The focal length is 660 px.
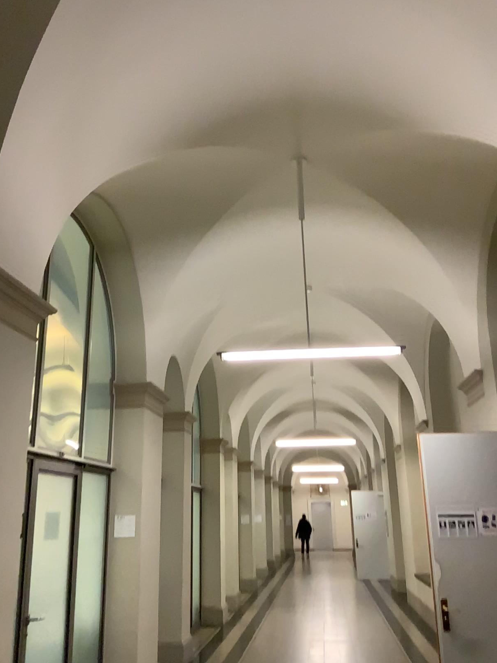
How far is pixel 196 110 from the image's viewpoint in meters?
4.76

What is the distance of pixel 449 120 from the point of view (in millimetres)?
4490

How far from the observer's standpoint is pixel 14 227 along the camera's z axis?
150 inches

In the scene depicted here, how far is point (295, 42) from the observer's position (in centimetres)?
427

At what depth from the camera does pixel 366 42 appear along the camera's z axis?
416 centimetres

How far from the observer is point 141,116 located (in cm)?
447

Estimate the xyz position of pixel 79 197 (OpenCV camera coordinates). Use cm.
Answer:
(-120, -95, 461)

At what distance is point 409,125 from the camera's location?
191 inches

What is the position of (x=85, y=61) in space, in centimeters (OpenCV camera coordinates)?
(-95, -157, 374)

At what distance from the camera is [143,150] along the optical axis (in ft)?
16.1

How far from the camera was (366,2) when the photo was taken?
12.6 feet

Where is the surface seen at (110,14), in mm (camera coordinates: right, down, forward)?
(-775, -1774, 3604)

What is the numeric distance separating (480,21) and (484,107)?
0.66 m
